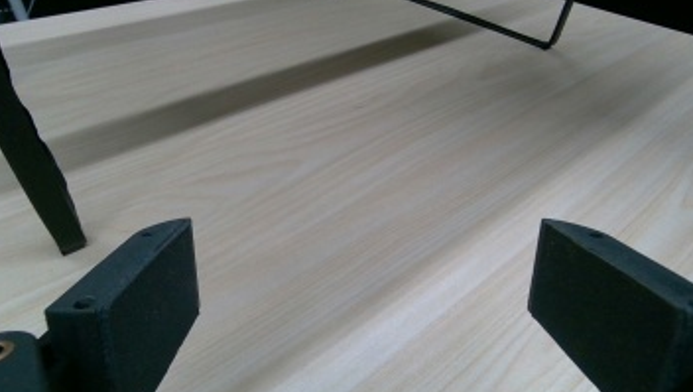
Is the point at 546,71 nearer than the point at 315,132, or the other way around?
the point at 315,132

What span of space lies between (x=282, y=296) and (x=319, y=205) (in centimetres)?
6.9

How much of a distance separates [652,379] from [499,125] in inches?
11.75

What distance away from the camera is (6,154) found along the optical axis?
17.1cm

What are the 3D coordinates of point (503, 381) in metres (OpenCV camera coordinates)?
(0.070, 0.083, 0.192)

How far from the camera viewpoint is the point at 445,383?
190 mm

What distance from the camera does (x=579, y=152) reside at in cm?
32.8

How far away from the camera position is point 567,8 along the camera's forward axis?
1.441ft

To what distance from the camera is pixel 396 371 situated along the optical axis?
0.629ft

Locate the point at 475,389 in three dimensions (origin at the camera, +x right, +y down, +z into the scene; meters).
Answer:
(0.057, 0.085, 0.189)

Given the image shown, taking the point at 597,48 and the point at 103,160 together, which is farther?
the point at 597,48

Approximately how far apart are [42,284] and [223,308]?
95 millimetres

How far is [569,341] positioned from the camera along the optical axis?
91 mm

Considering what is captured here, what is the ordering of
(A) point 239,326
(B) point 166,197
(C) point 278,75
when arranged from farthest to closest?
(C) point 278,75 > (B) point 166,197 > (A) point 239,326

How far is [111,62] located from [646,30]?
58.5cm

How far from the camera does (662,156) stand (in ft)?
1.092

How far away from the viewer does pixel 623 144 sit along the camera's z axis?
341 mm

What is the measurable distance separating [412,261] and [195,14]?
0.383 meters

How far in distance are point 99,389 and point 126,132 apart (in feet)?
0.920

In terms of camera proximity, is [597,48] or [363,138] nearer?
[363,138]

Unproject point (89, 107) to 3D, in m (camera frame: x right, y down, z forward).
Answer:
(-0.200, -0.069, 0.323)

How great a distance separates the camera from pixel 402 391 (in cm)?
18.5

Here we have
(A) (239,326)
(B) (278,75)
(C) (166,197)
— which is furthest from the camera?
(B) (278,75)
